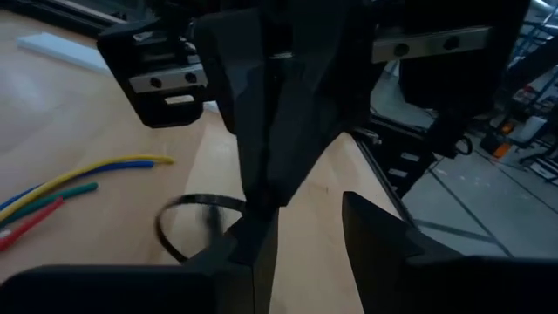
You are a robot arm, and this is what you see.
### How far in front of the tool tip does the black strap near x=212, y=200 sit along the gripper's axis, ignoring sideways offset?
Something like 119 millimetres.

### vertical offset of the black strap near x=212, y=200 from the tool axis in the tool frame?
It's 60 millimetres down.

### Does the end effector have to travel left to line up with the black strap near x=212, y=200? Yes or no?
yes

